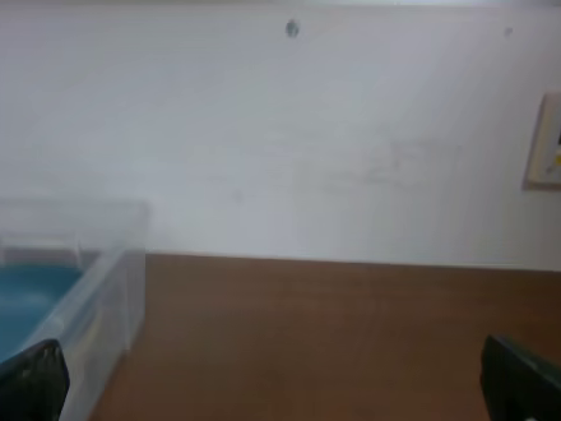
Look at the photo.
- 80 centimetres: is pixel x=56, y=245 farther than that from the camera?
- no
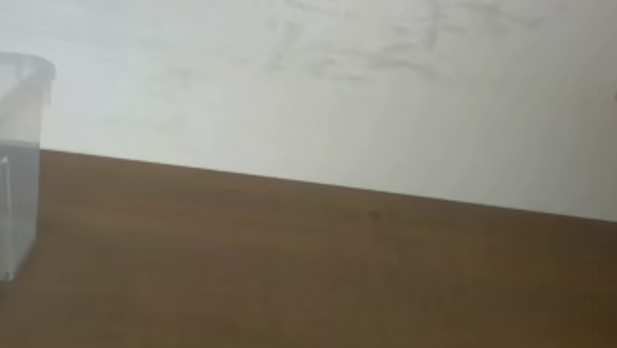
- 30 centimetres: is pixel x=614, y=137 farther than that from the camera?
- yes
